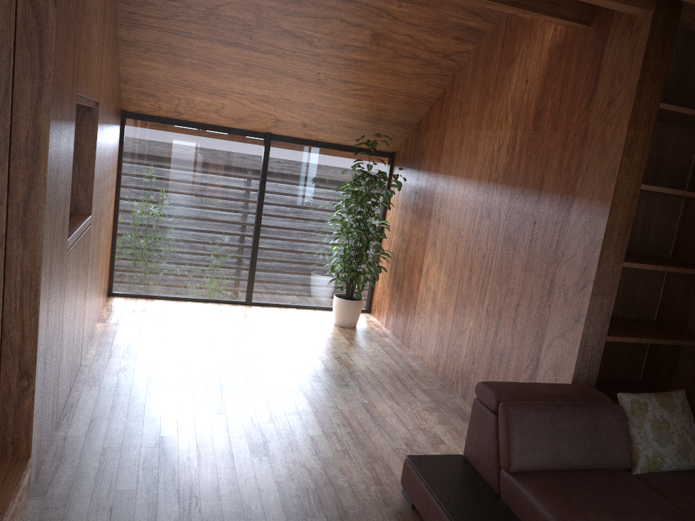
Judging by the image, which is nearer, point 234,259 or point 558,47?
point 558,47

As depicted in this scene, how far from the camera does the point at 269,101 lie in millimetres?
4795

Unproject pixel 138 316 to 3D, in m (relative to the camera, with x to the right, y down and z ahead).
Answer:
(-1.72, 0.41, 4.71)

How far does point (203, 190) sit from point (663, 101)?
3572 mm

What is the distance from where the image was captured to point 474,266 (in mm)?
4003

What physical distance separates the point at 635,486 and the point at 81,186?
3.19 metres

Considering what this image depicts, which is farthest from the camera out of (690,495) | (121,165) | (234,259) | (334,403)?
(234,259)

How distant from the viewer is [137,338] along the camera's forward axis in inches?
166

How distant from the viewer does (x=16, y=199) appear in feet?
6.87

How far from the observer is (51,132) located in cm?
211

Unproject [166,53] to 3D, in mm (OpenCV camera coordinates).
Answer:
(-1340, -1481, 4228)

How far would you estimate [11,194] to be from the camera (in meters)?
2.08

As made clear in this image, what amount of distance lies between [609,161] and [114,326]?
3479 mm

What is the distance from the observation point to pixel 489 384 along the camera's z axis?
2693 mm

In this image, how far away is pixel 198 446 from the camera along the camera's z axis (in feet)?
9.48

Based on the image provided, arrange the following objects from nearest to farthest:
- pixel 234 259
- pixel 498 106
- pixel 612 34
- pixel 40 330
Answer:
pixel 40 330 → pixel 612 34 → pixel 498 106 → pixel 234 259

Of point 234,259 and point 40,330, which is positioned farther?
point 234,259

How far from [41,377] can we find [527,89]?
296 cm

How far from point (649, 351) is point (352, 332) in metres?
2.35

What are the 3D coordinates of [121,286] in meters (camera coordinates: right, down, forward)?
(-2.02, 0.19, 5.17)

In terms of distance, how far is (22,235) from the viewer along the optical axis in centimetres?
212

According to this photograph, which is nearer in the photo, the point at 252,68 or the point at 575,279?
the point at 575,279

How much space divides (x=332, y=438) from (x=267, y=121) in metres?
2.91
